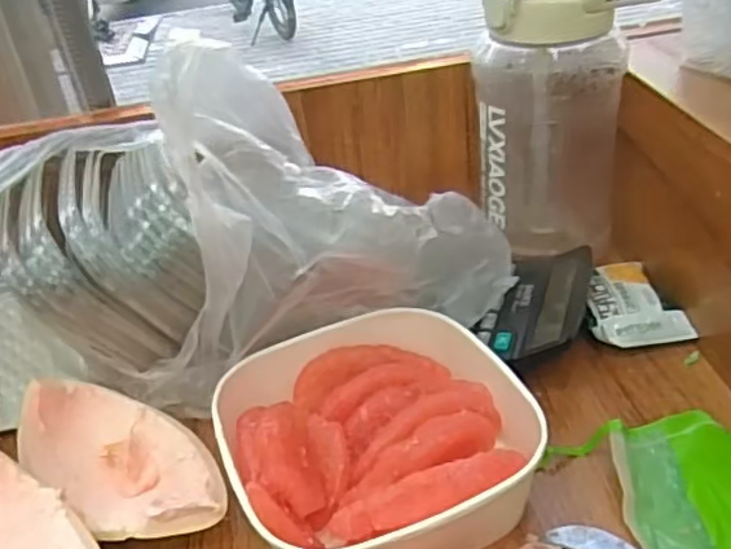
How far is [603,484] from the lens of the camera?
419 mm

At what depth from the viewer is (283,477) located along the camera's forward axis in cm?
38.3

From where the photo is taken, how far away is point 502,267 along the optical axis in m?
0.525

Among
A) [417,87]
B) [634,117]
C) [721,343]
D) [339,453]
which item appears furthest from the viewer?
[417,87]

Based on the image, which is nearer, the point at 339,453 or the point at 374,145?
the point at 339,453

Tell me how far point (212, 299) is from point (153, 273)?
2.12 inches

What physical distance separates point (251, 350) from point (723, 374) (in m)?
0.304

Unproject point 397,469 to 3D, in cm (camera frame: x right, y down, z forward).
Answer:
(1.7, 10.4, 39.5)

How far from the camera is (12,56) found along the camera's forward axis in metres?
0.690

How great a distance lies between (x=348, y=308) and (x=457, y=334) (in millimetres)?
72

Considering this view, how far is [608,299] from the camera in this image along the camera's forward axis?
52.4 cm

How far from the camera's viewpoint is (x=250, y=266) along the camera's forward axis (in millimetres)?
426

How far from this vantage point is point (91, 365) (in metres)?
0.480

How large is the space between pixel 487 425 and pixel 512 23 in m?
0.260

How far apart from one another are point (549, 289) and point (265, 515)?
27.1cm

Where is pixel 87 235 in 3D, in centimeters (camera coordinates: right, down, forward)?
(-16.5, -2.3, 43.3)

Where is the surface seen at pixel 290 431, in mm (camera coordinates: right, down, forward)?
(-42, 87, 410)

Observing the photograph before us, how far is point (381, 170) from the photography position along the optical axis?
631 millimetres

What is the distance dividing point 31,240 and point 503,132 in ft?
1.070

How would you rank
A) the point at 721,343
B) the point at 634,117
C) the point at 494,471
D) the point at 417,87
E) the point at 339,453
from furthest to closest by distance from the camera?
the point at 417,87
the point at 634,117
the point at 721,343
the point at 339,453
the point at 494,471

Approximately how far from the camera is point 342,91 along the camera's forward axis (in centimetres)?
58.8

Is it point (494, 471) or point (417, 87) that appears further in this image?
point (417, 87)

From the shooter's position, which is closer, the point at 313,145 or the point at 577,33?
the point at 577,33
